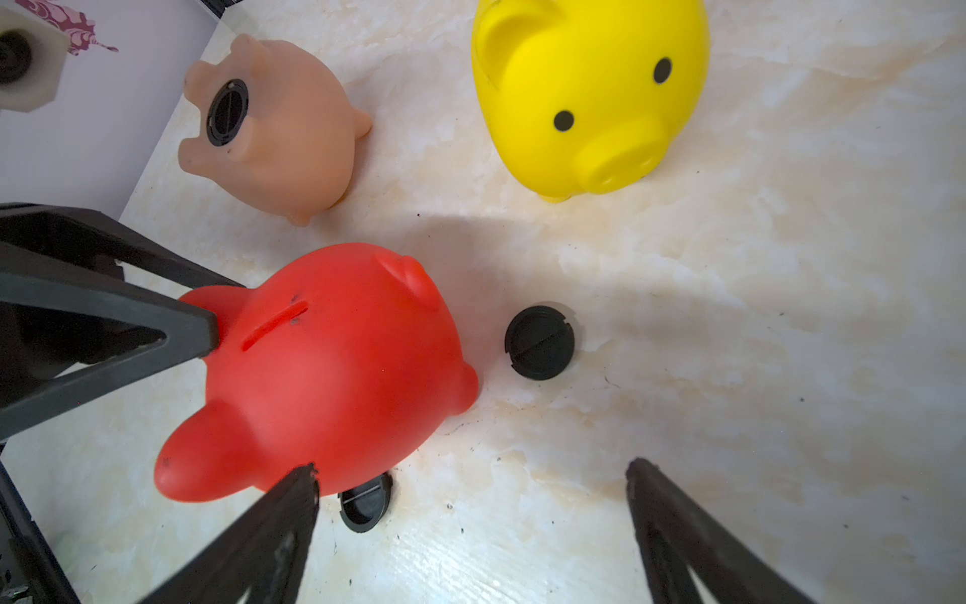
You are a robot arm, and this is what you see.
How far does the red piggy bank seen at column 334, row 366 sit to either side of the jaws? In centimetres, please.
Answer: Left by 5.0cm
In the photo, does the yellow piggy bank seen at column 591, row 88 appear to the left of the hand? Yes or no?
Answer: No
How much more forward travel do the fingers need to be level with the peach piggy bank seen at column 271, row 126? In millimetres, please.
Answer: 174mm
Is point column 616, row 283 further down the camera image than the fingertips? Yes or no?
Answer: No
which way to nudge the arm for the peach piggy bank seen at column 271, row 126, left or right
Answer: Left
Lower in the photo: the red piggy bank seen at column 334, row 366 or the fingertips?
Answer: The fingertips
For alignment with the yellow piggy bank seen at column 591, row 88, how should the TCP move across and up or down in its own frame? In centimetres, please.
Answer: Right by 4.5cm, then up by 9.4cm
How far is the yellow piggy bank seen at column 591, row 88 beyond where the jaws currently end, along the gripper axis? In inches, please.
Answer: 3.3in
